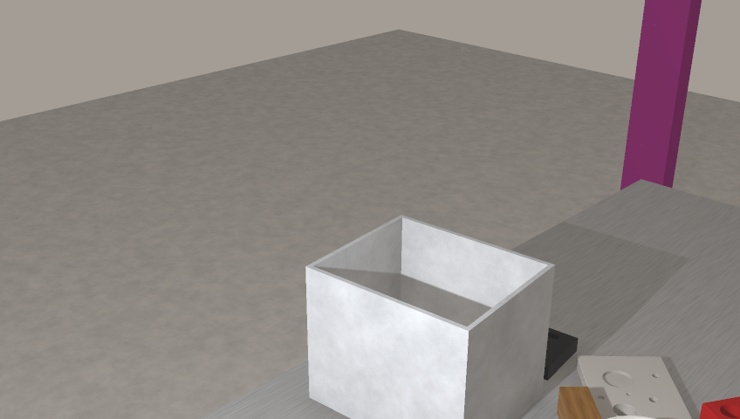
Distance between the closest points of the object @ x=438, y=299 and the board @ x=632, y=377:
5.8 centimetres
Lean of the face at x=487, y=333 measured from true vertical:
0°
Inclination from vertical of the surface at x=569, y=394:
90°
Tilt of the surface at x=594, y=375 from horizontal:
0°
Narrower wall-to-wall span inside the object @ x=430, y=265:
18.4 centimetres
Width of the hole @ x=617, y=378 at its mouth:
4.0 centimetres
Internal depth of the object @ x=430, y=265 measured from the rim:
18.8 centimetres
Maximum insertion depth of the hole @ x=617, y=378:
0.5 centimetres
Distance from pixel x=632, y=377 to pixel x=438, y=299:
27.8 centimetres
